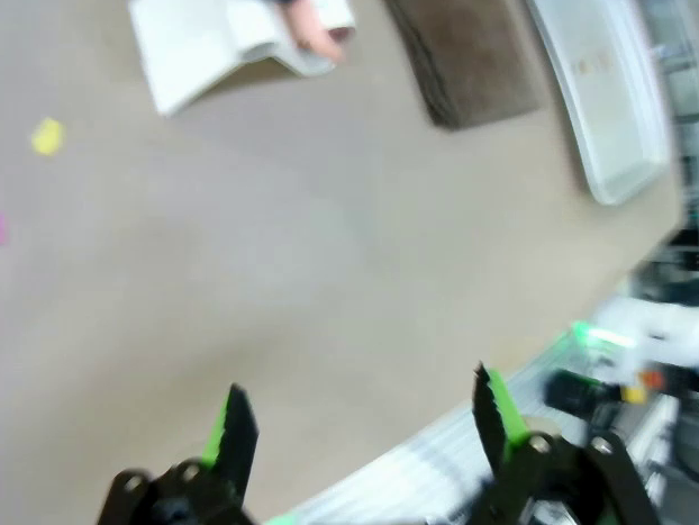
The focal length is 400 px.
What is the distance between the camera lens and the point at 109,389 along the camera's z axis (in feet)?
0.828

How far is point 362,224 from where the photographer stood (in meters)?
0.331

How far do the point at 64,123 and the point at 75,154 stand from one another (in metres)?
0.027

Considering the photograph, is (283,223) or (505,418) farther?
(283,223)

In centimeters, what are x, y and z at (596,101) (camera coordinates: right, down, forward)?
(34.6, -23.2, 47.0)

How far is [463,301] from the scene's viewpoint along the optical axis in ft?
1.262

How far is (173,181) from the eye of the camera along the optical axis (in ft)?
0.873

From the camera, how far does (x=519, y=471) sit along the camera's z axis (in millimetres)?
81

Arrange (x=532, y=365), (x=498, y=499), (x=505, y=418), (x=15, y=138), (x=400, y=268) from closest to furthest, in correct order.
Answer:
1. (x=498, y=499)
2. (x=505, y=418)
3. (x=15, y=138)
4. (x=400, y=268)
5. (x=532, y=365)

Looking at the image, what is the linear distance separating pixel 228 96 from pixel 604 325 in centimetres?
75.6

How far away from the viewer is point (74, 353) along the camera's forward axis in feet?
0.789

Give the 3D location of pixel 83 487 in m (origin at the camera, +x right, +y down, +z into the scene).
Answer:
(-0.215, 0.177, 0.240)

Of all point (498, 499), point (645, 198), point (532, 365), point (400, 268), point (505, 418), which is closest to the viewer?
point (498, 499)

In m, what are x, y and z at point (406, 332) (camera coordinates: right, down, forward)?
(0.051, 0.062, 0.358)

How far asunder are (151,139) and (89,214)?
0.068 metres

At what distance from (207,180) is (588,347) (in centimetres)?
75.8

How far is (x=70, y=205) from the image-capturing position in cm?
23.5

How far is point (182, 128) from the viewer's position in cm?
26.5

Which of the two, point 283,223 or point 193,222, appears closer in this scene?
point 193,222

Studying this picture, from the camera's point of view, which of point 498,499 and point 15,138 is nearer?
point 498,499

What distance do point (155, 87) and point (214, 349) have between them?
0.197 meters

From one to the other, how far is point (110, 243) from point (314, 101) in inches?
7.35

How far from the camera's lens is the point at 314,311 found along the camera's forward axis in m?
0.319
